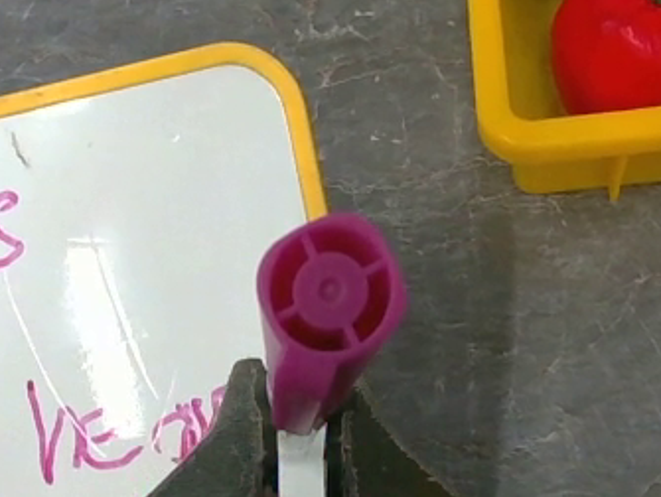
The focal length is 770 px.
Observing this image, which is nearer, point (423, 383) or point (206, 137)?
point (206, 137)

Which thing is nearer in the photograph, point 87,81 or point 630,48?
point 87,81

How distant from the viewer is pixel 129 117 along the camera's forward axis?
21.1 centimetres

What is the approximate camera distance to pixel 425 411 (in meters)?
0.298

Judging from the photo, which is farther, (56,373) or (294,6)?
(294,6)

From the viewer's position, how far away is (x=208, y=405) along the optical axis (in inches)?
8.66

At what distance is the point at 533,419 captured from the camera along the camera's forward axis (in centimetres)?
28.9

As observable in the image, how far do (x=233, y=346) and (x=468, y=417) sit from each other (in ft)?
0.388

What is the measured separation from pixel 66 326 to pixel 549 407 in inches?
6.97

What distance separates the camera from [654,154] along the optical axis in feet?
0.959

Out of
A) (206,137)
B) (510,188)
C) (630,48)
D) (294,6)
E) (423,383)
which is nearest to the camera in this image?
(206,137)

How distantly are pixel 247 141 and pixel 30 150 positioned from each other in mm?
63

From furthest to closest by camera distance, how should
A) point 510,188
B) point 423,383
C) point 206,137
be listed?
point 510,188, point 423,383, point 206,137

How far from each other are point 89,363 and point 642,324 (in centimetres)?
20.3

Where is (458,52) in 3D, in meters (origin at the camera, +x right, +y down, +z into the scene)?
(0.060, -0.092, 0.369)

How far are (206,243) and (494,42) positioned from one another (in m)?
0.145

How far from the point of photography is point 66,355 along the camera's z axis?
0.735 feet

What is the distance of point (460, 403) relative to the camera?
29.7 centimetres

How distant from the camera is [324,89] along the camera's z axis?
0.376 metres

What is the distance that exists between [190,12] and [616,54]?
0.757ft

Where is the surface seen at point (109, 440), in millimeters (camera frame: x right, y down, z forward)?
(-66, 57, 226)

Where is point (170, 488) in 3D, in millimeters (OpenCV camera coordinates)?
(-20, 30, 93)

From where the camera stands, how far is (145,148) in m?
0.211
